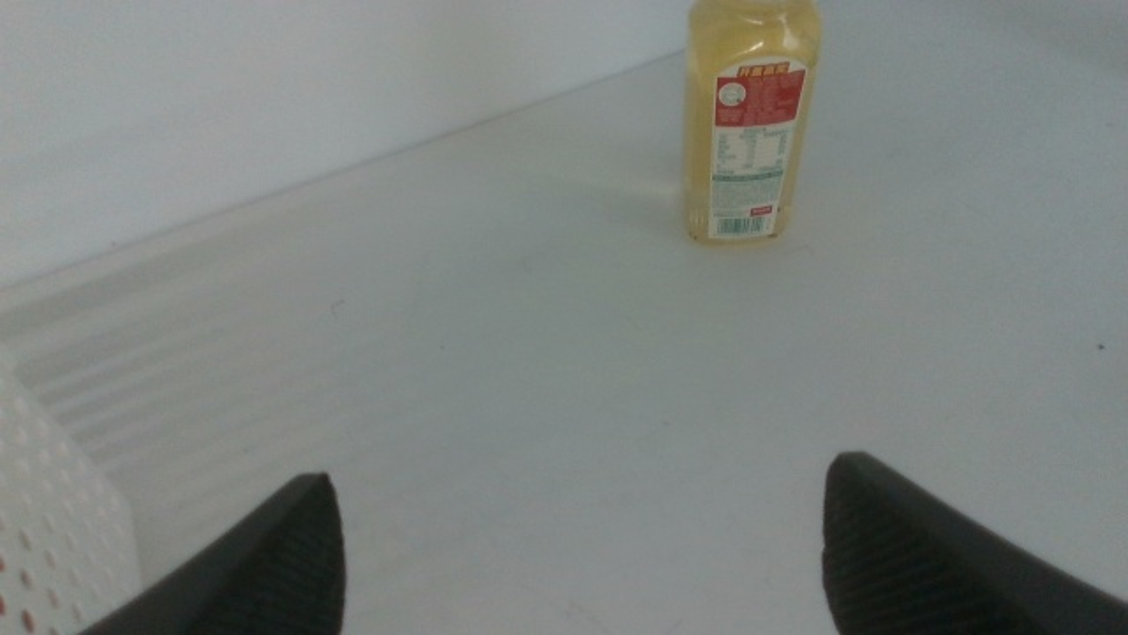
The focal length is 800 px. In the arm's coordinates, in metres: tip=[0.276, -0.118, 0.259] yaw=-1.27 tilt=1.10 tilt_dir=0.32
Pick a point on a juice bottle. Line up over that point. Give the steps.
Juice bottle: at (749, 122)
Going straight down, the gripper lands: below the image
Offset right in the image ≈ 0.083 m
Offset up in the image ≈ 0.268 m
Image right, in the arm's axes = (cos(yaw), sin(yaw)) = (cos(-1.27), sin(-1.27)) = (0.296, -0.955)
Image up, in the arm's axes = (-sin(yaw), cos(yaw)) = (0.955, 0.296)
Move = offset right × image right + offset up × image up = 0.083 × (0.296, -0.955) + 0.268 × (0.955, 0.296) = (0.281, 0.000) m
New position = tip + move = (0.276, -0.118) + (0.281, 0.000) = (0.557, -0.118) m
Distance to move = √(0.281² + 0.000²) = 0.281 m
Lined up before the move (within 0.02 m)? 0.281 ≥ 0.02, so no
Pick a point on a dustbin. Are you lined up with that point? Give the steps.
Dustbin: at (43, 512)
Going straight down, the gripper lands: below the image
Offset right in the image ≈ -0.209 m
Offset up in the image ≈ 0.094 m
Image right, in the arm's axes = (cos(yaw), sin(yaw)) = (cos(-1.27), sin(-1.27)) = (0.296, -0.955)
Image up, in the arm's axes = (-sin(yaw), cos(yaw)) = (0.955, 0.296)
Move = offset right × image right + offset up × image up = -0.209 × (0.296, -0.955) + 0.094 × (0.955, 0.296) = (0.028, 0.227) m
New position = tip + move = (0.276, -0.118) + (0.028, 0.227) = (0.304, 0.109) m
Distance to move = √(0.028² + 0.227²) = 0.229 m
Lined up (within 0.02 m)? 0.229 ≥ 0.02, so no
